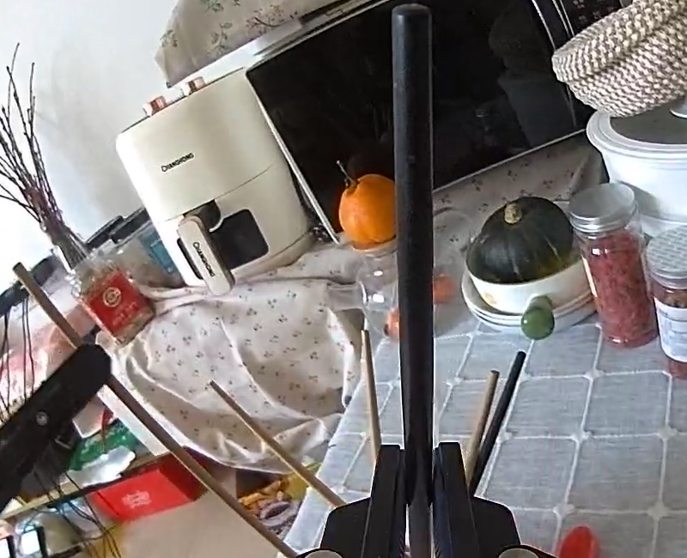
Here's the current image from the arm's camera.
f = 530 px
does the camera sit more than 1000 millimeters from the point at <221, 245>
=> no
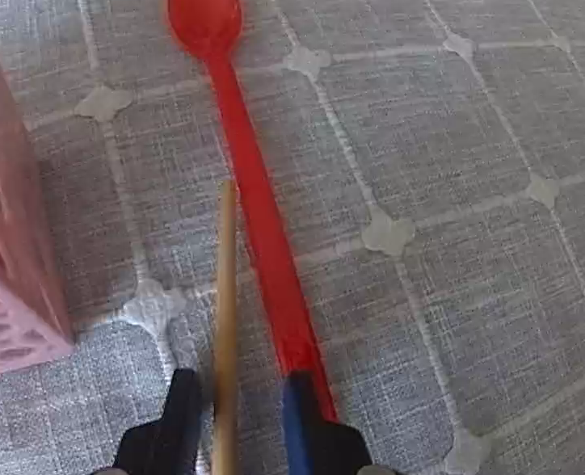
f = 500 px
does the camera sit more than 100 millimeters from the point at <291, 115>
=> yes
